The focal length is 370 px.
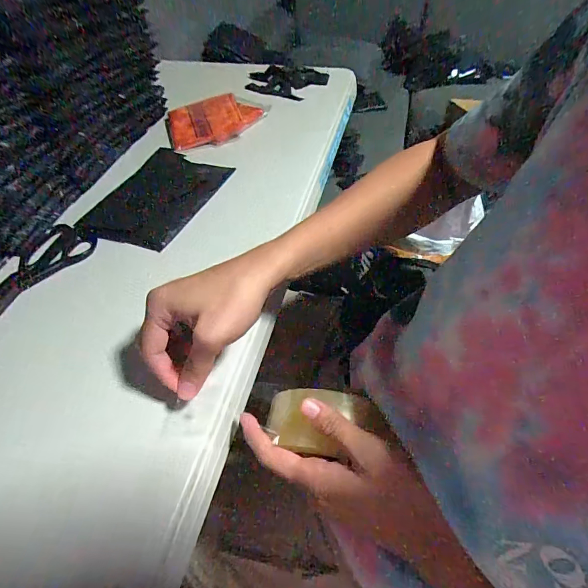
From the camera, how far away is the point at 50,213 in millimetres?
504

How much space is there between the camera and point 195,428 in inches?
11.88

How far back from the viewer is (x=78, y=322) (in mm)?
417

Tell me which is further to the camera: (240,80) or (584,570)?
(240,80)

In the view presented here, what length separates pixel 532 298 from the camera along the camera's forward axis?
0.20 meters

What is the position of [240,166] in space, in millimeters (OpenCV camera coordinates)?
(-84, -202, 588)

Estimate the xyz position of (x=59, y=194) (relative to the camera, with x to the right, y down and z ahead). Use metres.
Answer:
(-0.324, -0.137, 0.515)

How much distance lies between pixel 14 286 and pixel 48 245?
0.215 ft

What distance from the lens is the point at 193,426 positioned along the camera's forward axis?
0.30 meters

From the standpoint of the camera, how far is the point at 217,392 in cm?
32.9

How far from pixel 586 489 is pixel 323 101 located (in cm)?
77.4

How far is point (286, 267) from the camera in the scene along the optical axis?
0.31 meters

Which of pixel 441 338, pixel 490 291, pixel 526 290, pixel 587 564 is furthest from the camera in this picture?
pixel 441 338

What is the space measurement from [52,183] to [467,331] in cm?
54.1

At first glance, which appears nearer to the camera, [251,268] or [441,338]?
[441,338]

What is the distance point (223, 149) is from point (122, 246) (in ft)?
0.80

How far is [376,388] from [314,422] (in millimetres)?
68

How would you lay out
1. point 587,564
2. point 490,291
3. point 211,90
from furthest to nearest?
point 211,90, point 490,291, point 587,564

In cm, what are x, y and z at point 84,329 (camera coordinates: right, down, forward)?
(-23.3, 4.0, 41.3)

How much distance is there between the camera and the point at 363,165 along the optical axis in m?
1.19

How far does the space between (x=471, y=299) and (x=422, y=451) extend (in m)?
0.11

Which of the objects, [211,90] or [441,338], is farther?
[211,90]

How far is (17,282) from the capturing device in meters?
0.43
